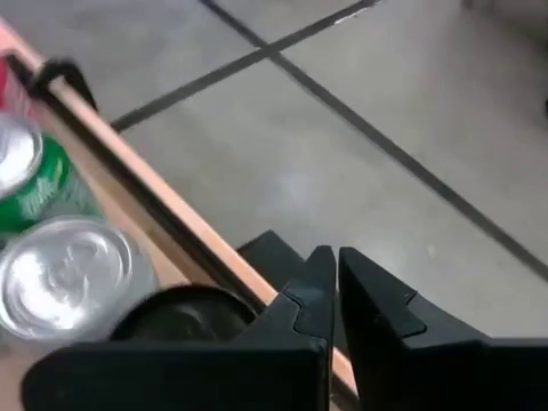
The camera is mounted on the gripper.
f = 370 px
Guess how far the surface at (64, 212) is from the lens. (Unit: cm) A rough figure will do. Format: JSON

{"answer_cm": 21}

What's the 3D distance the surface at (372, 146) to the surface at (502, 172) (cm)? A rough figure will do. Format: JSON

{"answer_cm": 62}

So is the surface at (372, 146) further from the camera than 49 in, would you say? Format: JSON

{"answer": true}

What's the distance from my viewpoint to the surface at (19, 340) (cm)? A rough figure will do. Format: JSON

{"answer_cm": 16}

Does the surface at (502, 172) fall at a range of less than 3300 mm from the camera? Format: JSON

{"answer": true}

